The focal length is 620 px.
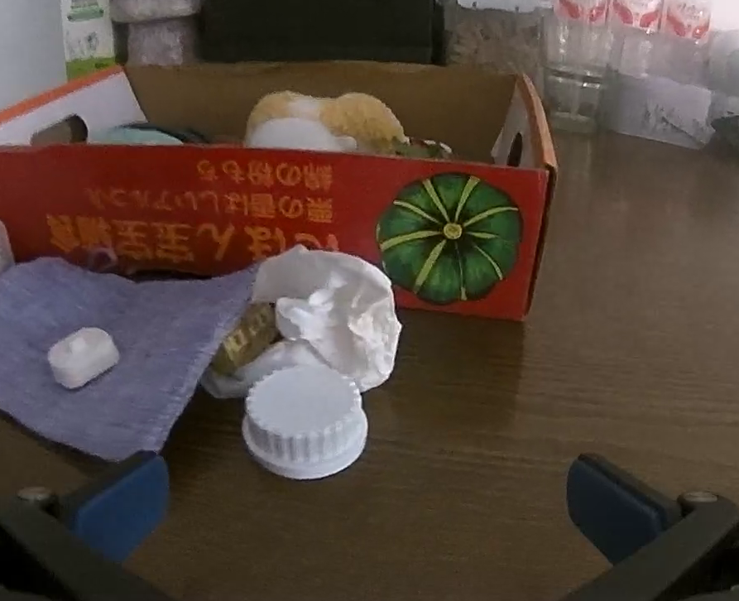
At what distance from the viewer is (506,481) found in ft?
0.634

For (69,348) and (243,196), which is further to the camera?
(243,196)

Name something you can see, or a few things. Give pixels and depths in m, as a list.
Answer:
- white ribbed lid (303,425): 0.188 m
- orange cardboard box (244,220): 0.263 m
- small white earbud case (83,357): 0.219 m

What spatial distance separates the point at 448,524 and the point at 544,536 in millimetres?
30

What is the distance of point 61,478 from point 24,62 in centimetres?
89.3

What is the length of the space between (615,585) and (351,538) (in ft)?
0.393

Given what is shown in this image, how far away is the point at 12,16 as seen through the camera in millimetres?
783

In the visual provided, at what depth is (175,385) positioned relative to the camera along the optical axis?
19.5 cm

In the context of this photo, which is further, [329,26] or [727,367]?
[329,26]

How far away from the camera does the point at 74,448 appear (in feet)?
0.640

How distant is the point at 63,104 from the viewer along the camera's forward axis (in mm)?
392

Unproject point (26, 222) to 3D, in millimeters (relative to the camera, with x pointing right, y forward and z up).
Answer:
(-180, 286, 42)

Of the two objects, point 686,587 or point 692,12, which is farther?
point 692,12

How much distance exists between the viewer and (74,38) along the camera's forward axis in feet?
2.232

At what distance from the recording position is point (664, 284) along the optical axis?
12.11 inches

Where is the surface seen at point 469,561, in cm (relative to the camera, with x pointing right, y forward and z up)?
(2.9, 16.6, -7.6)

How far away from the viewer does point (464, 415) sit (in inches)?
8.67

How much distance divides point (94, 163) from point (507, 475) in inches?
8.68
